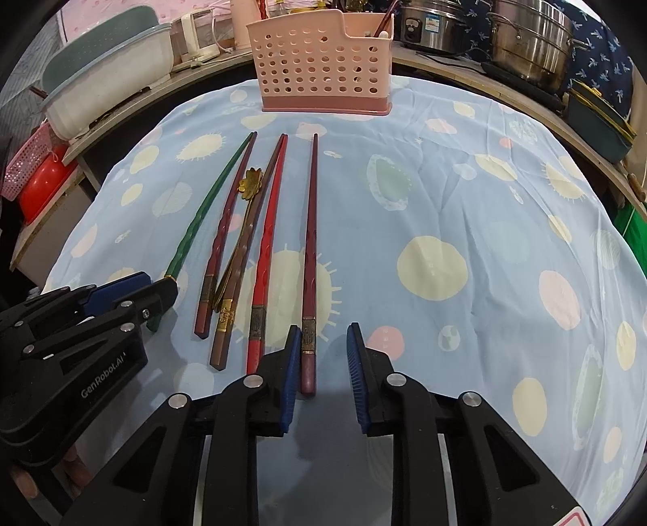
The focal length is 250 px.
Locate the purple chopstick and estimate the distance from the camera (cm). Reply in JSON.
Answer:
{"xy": [311, 227], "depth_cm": 16.7}

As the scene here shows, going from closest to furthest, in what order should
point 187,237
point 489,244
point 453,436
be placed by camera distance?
point 453,436 < point 489,244 < point 187,237

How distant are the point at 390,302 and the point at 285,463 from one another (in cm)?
10.1

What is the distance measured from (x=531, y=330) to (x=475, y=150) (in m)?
0.204

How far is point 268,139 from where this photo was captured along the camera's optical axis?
245 mm

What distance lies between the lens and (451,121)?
25.7 centimetres

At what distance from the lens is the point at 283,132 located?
0.821 feet

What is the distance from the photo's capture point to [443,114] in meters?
0.267

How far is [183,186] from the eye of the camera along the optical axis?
212 mm

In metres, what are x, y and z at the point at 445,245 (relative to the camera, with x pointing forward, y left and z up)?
(0.153, -0.080, 0.018)

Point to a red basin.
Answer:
(45, 182)

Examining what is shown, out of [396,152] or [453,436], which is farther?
[396,152]

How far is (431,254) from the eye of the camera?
0.150 metres

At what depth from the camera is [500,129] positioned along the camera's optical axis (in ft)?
0.800

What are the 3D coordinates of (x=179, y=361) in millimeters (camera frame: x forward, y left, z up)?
(122, 85, -52)

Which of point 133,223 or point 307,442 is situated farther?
point 133,223

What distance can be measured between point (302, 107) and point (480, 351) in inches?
13.32

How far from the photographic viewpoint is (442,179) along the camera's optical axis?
19.0 cm

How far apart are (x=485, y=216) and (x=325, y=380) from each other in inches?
6.55

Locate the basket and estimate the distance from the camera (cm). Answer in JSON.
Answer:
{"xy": [324, 61], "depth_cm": 22.5}
